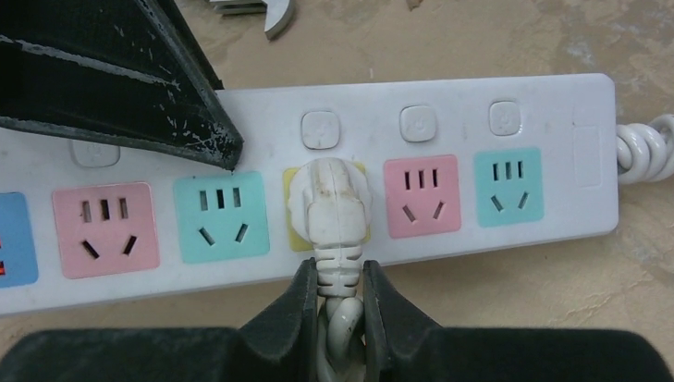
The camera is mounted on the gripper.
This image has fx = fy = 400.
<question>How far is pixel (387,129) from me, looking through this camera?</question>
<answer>Approximately 0.166 m.</answer>
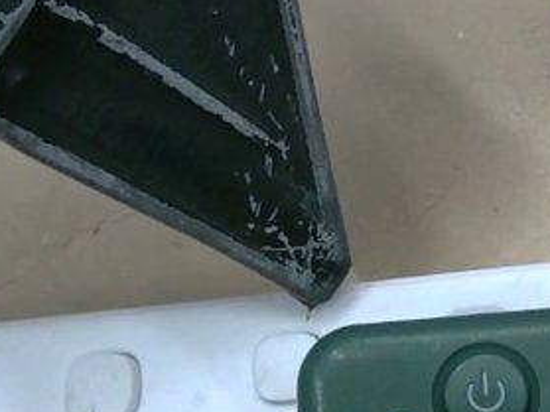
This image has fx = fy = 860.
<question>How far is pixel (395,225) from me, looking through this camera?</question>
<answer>Approximately 0.242 m.</answer>
